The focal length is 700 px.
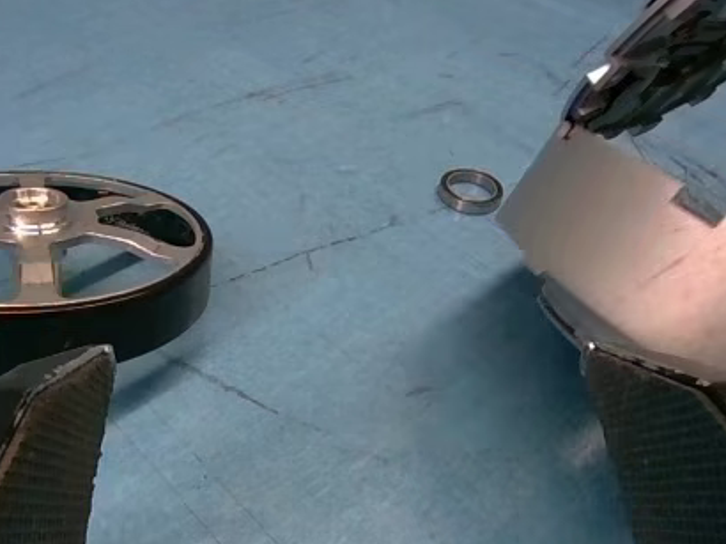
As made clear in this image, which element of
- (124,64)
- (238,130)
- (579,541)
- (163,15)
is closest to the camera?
(579,541)

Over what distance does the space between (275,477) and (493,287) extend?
3.41 inches

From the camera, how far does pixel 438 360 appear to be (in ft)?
0.59

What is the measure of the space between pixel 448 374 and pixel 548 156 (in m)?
0.06

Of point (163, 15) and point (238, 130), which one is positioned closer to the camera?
point (238, 130)

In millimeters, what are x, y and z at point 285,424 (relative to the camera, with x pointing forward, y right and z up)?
(161, -18, -36)

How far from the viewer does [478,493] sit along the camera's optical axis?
15.2 cm

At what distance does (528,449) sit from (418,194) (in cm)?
9.8

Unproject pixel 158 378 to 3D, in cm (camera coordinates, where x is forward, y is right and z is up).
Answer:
(16.8, -5.0, -2.7)

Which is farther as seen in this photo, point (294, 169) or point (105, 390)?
point (294, 169)

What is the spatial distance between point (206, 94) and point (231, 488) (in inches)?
6.85

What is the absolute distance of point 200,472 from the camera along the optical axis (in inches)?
5.90

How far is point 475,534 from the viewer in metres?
0.14

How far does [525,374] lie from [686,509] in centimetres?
10.0

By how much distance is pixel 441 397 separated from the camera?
0.17 m

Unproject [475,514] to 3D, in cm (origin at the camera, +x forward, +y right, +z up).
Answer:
(14.8, 2.4, -5.2)

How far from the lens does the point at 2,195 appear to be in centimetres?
16.7

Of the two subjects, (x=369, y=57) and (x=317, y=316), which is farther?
(x=369, y=57)

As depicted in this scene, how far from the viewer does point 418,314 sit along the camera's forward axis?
0.19m

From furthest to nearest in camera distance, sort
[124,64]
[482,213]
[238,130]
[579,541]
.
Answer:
1. [124,64]
2. [238,130]
3. [482,213]
4. [579,541]

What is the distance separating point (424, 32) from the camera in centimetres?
32.4

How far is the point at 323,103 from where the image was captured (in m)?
0.27

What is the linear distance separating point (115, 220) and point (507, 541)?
121 millimetres
